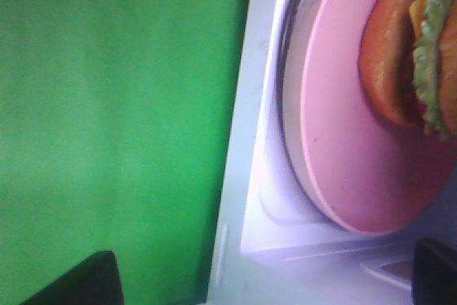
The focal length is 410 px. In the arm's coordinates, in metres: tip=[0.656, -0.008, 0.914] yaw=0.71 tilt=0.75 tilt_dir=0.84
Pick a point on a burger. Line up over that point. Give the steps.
Burger: at (445, 59)
Going straight down, the gripper lands at: (80, 172)
Error right in the picture ~ 0.173 m
Error up in the picture ~ 0.058 m
Picture right, in the arm's axes = (cos(yaw), sin(yaw)) = (cos(0.71), sin(0.71)) = (0.758, 0.652)
Picture up, in the arm's axes = (-sin(yaw), cos(yaw)) = (-0.652, 0.758)
Move = error right * picture right + error up * picture up = 0.173 * (0.758, 0.652) + 0.058 * (-0.652, 0.758) = (0.093, 0.157) m
Target = tip + move = (0.656, -0.008) + (0.093, 0.157) = (0.749, 0.149) m
Length of the move = sqrt(0.093**2 + 0.157**2) = 0.182 m
Lined up to begin with (within 0.02 m)? 0.182 >= 0.02, so no
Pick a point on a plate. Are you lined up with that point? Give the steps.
Plate: at (351, 141)
Going straight down, the gripper lands at: (80, 172)
Error right in the picture ~ 0.169 m
Error up in the picture ~ 0.001 m
Picture right, in the arm's axes = (cos(yaw), sin(yaw)) = (cos(0.71), sin(0.71)) = (0.758, 0.652)
Picture up, in the arm's axes = (-sin(yaw), cos(yaw)) = (-0.652, 0.758)
Move = error right * picture right + error up * picture up = 0.169 * (0.758, 0.652) + 0.001 * (-0.652, 0.758) = (0.127, 0.111) m
Target = tip + move = (0.656, -0.008) + (0.127, 0.111) = (0.783, 0.103) m
Length of the move = sqrt(0.127**2 + 0.111**2) = 0.169 m
Lined up (within 0.02 m)? 0.169 >= 0.02, so no
